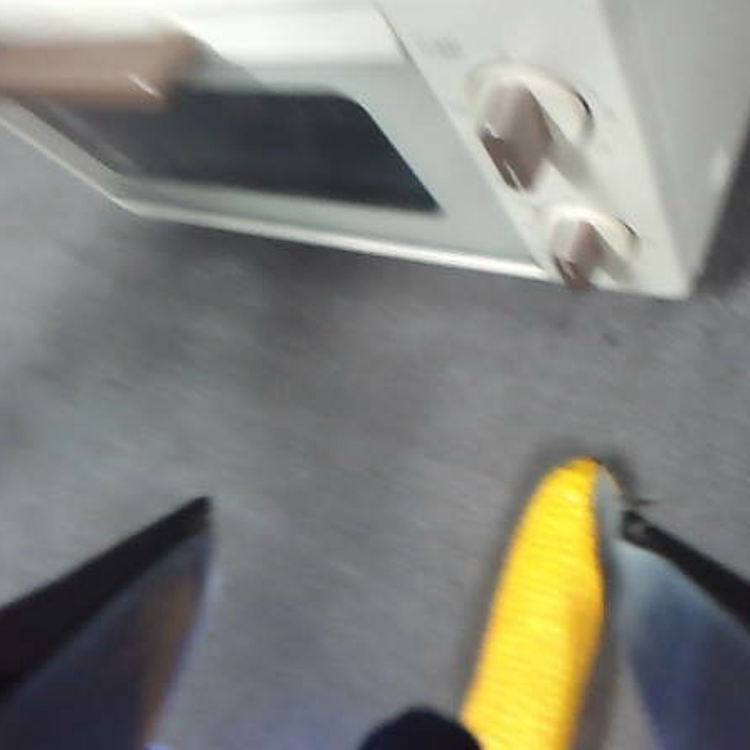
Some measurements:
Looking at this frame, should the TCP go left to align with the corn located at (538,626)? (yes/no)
No.

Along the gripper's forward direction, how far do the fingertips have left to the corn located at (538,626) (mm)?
117 mm.

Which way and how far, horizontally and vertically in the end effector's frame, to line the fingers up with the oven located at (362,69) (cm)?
1.4 cm left, 7.4 cm up.

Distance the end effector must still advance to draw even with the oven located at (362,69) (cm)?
14.2 cm.

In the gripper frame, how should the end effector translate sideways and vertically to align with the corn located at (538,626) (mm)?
49 mm right, 121 mm down.

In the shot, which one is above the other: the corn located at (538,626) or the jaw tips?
The jaw tips.

